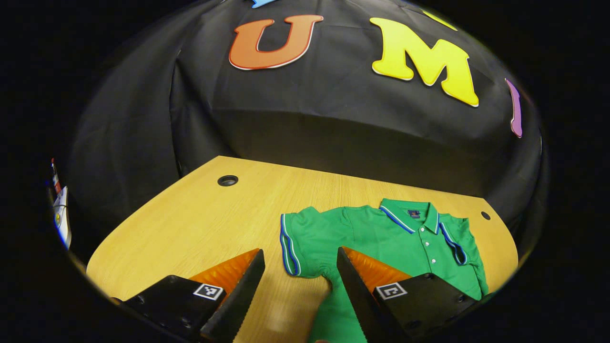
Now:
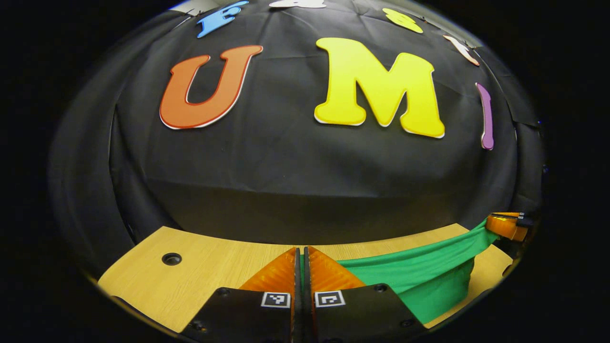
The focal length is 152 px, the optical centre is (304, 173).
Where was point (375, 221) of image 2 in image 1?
[413, 165]
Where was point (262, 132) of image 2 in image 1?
[331, 73]
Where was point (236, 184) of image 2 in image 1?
[303, 112]
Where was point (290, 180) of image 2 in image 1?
[352, 112]
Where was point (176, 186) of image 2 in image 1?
[239, 116]
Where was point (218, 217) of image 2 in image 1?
[278, 143]
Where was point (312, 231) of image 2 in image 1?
[360, 164]
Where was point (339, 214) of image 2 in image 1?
[386, 148]
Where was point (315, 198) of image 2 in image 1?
[369, 130]
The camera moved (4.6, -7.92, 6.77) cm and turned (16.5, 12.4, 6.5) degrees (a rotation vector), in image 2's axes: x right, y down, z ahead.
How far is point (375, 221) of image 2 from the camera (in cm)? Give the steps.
Match in image 1: (413, 165)
Lens distortion: too large to triangulate
Depth ≈ 31.6 cm
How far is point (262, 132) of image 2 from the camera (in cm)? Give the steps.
Match in image 1: (331, 73)
Lens distortion: too large to triangulate
Depth ≈ 25.8 cm
